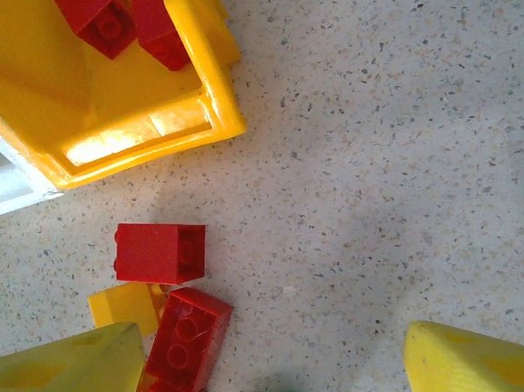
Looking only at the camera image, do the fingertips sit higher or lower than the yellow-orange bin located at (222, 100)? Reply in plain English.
The fingertips are lower in the camera image.
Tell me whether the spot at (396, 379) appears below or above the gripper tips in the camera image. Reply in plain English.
The spot at (396, 379) appears below the gripper tips in the camera image.
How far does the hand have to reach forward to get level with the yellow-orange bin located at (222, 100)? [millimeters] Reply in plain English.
I'd say 100 mm.
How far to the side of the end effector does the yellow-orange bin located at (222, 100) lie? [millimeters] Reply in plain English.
My estimate is 23 mm left.
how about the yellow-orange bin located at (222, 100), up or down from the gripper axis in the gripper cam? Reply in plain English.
Up, in the image.
